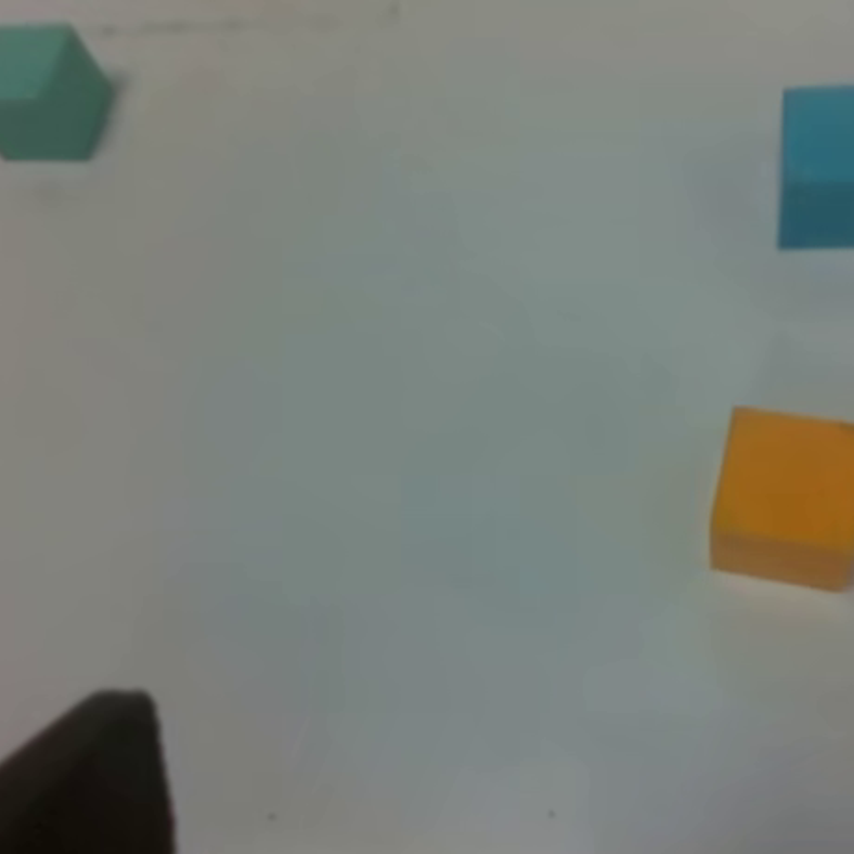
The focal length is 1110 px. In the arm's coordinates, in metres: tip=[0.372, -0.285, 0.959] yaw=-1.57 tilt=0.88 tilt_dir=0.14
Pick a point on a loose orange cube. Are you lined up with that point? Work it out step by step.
Loose orange cube: pixel (789, 494)
Spot straight below the gripper: below the picture
Error right in the picture: about 0.044 m
Error up in the picture: about 0.108 m
Picture right, in the arm's axes = (cos(yaw), sin(yaw)) = (cos(-1.57), sin(-1.57)) = (0.001, -1.000)
Picture up, in the arm's axes = (-sin(yaw), cos(yaw)) = (1.000, 0.001)
Move = error right * picture right + error up * picture up = 0.044 * (0.001, -1.000) + 0.108 * (1.000, 0.001) = (0.108, -0.044) m
Target = tip + move = (0.372, -0.285) + (0.108, -0.044) = (0.480, -0.329) m
Distance to move = sqrt(0.108^2 + (-0.044)^2) = 0.117 m
Lined up (within 0.02 m)? 0.117 >= 0.02, so no
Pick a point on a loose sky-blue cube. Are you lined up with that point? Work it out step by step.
Loose sky-blue cube: pixel (845, 162)
Spot straight below the gripper: below the picture
Error right in the picture: about 0.075 m
Error up in the picture: about 0.222 m
Picture right, in the arm's axes = (cos(yaw), sin(yaw)) = (cos(-1.57), sin(-1.57)) = (0.001, -1.000)
Picture up, in the arm's axes = (-sin(yaw), cos(yaw)) = (1.000, 0.001)
Move = error right * picture right + error up * picture up = 0.075 * (0.001, -1.000) + 0.222 * (1.000, 0.001) = (0.222, -0.075) m
Target = tip + move = (0.372, -0.285) + (0.222, -0.075) = (0.594, -0.360) m
Distance to move = sqrt(0.222^2 + (-0.075)^2) = 0.234 m
Lined up (within 0.02 m)? 0.234 >= 0.02, so no
